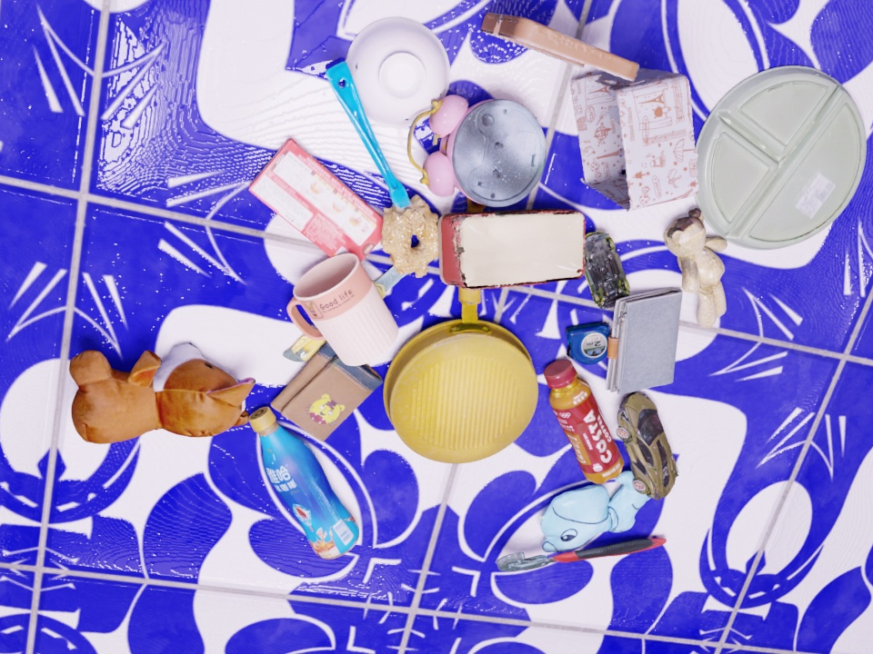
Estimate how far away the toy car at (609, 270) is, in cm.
103.9
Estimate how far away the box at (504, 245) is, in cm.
96.1
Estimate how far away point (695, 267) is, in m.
1.020
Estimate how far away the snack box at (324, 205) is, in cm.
96.2
